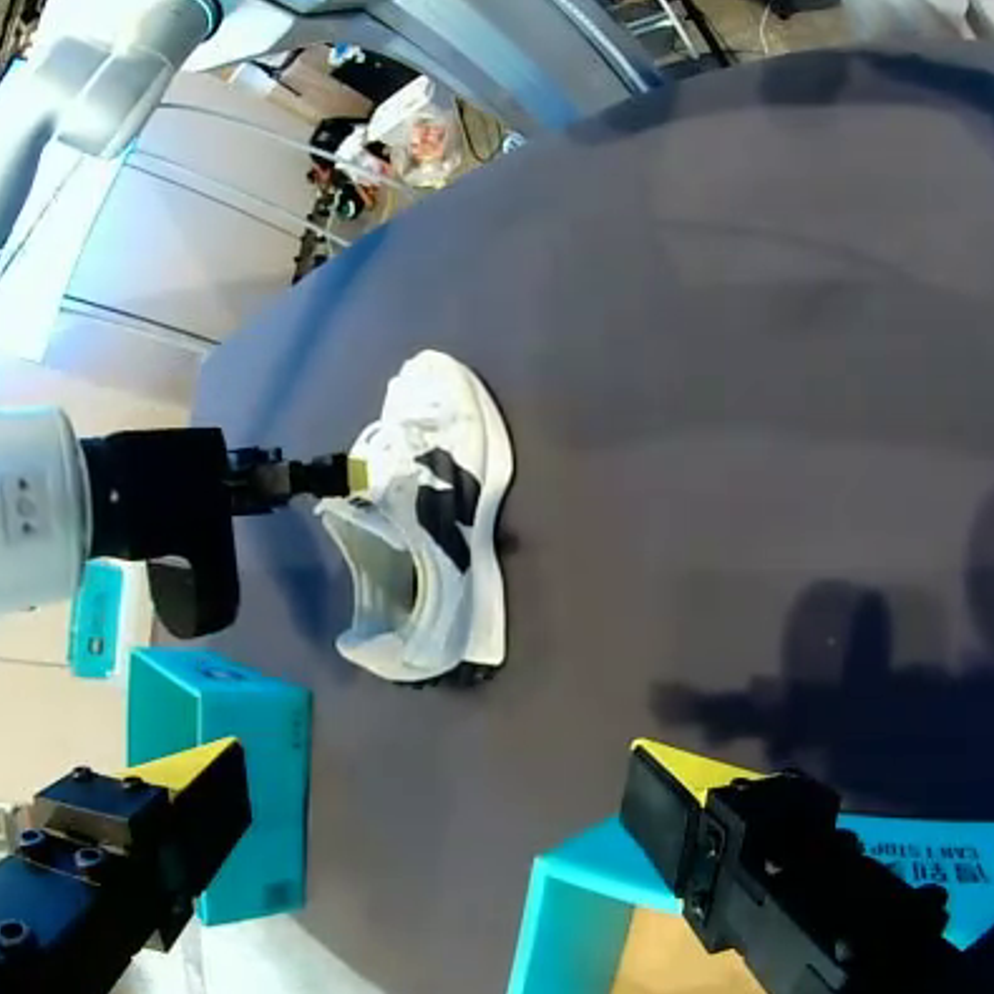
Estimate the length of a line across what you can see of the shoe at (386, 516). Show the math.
Real size: about 13.9 cm
Opposite edges: (318, 513), (494, 521)
Size in the image = sqrt((494 - 318)^2 + (521 - 513)^2) = 176 px
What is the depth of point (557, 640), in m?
0.383
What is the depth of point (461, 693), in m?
0.439
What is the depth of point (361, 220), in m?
2.310
